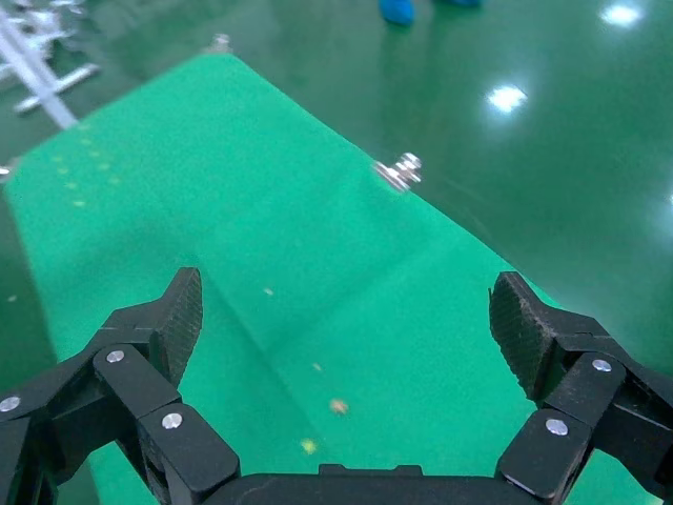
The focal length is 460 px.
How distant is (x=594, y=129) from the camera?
0.688 m

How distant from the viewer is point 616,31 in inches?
30.49

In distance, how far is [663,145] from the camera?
65.0 cm

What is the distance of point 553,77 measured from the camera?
75.9 cm

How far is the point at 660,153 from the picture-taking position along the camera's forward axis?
0.646 m

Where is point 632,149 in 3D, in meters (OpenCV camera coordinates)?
(0.417, -0.145, 0.659)

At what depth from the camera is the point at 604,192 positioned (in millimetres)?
638

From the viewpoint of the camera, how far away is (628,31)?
76.8 centimetres

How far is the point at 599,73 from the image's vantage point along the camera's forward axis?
741 millimetres

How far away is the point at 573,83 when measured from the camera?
0.743 meters
